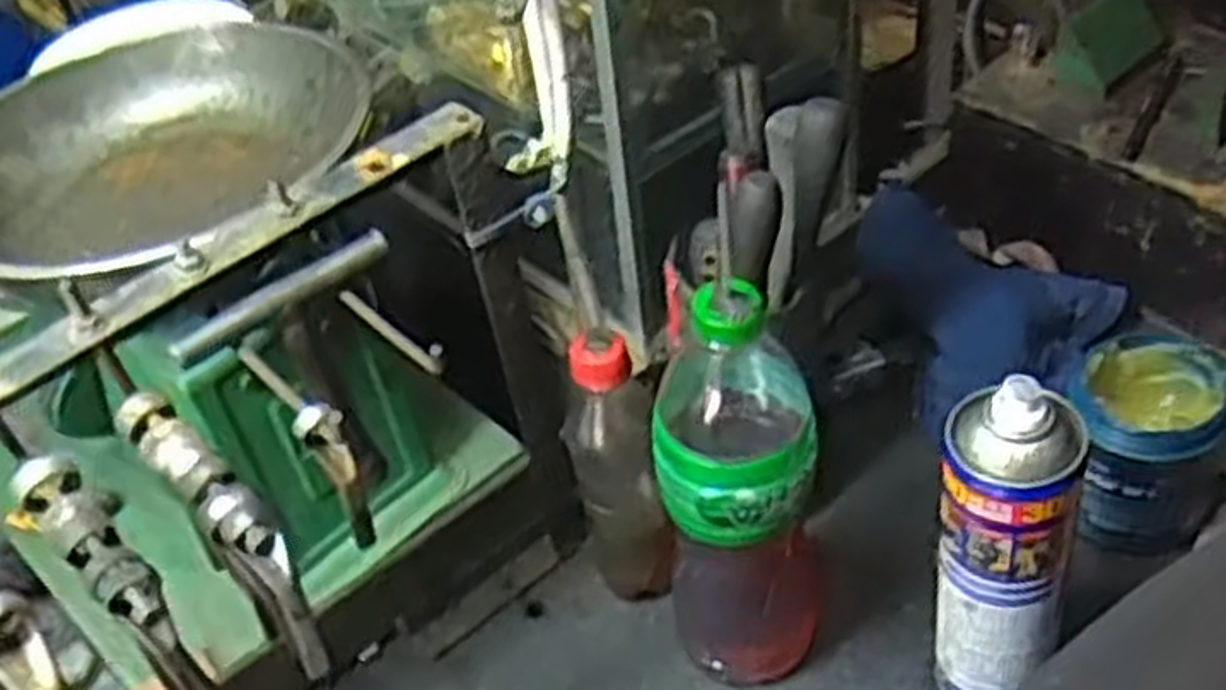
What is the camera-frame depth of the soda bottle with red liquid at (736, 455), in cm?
65.4
